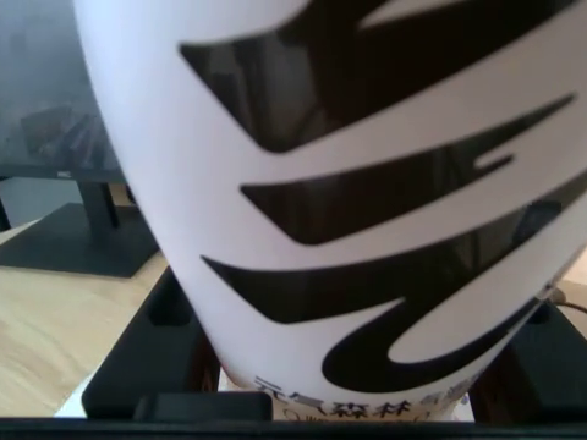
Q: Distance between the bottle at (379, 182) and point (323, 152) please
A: 7mm
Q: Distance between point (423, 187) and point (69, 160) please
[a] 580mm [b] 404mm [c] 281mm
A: a
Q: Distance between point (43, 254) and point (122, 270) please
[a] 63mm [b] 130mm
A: b
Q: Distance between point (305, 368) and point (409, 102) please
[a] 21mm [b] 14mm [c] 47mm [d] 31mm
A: c
